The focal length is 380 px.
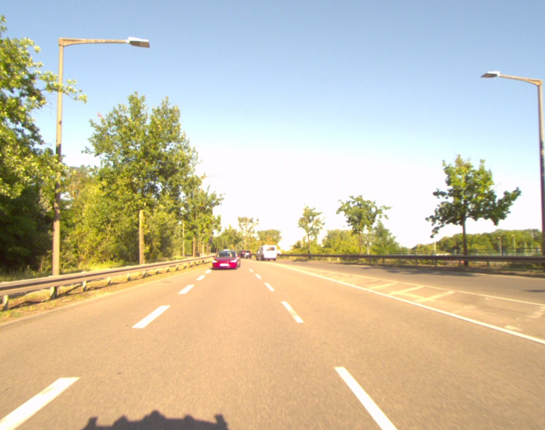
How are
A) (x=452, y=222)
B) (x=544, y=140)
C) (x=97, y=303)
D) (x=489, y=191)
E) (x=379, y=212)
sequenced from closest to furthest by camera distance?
1. (x=97, y=303)
2. (x=544, y=140)
3. (x=489, y=191)
4. (x=452, y=222)
5. (x=379, y=212)

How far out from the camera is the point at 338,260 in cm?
3766

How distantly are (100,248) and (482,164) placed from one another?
27.0m

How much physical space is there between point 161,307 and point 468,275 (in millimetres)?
15293

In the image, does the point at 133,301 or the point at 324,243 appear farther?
the point at 324,243

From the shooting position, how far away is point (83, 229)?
28.8m

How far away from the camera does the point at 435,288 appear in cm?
1401

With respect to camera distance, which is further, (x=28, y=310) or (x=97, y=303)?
(x=97, y=303)

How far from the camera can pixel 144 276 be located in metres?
19.1

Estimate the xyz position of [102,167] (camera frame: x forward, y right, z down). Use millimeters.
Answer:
(19847, -9139, -2475)

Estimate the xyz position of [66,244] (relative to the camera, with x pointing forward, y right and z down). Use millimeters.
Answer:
(23035, -13124, 1925)

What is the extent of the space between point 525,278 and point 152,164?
57.3 ft

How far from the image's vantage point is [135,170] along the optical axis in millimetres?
17919

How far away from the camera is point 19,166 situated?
943 centimetres

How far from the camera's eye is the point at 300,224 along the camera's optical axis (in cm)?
4644

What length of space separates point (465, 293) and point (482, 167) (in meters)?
12.5

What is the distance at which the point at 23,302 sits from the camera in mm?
10859

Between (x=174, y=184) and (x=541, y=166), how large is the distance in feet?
55.4

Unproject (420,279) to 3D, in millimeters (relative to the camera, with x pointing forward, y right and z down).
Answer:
(17561, 6644, 3002)

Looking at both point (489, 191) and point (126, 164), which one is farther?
point (489, 191)

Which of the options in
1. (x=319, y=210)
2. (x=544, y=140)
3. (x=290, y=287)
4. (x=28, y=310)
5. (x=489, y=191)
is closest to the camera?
(x=28, y=310)

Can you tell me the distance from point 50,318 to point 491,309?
435 inches

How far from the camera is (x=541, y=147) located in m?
17.6
